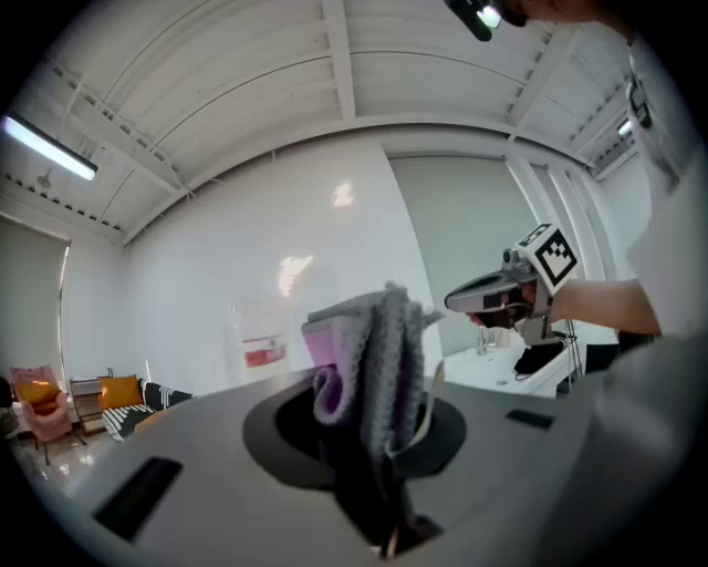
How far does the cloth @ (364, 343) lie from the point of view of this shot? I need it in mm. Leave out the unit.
67
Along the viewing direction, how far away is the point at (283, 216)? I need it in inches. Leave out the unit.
46.8
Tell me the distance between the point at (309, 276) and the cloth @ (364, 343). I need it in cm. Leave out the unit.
105.8
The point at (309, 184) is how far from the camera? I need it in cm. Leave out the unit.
121.9
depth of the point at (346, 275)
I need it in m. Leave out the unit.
1.055
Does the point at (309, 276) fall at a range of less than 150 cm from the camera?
yes
